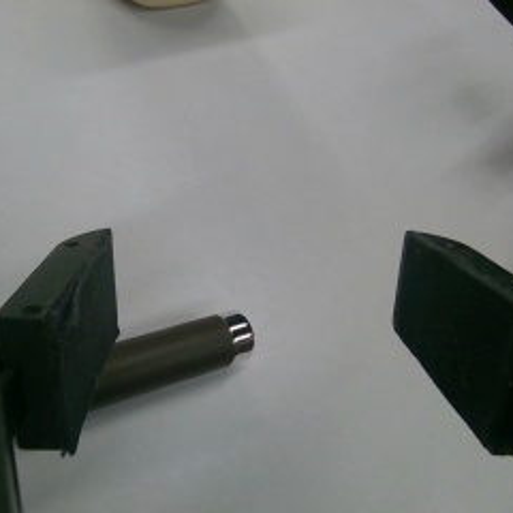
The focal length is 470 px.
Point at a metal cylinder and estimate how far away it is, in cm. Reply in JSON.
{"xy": [184, 347], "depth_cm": 15.6}
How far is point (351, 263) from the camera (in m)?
0.234
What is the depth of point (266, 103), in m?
0.260
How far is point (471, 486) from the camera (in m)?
0.208
